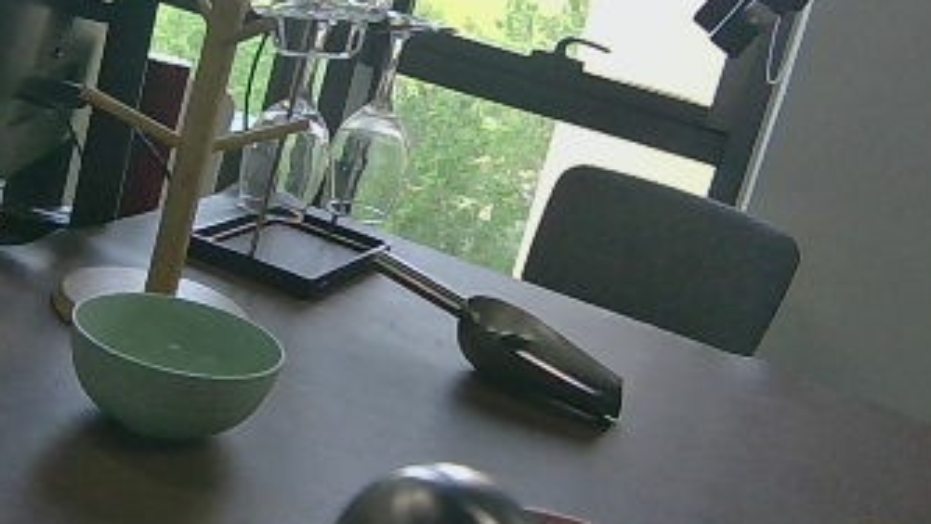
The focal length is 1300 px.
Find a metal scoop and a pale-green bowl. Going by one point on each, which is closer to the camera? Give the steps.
Metal scoop: at (508, 344), depth ≈ 101.5 cm
Pale-green bowl: at (137, 377), depth ≈ 73.7 cm
Depths: 73.7 < 101.5
Closer: pale-green bowl
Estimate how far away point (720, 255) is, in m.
2.187
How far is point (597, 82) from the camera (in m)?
2.772
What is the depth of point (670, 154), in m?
2.731
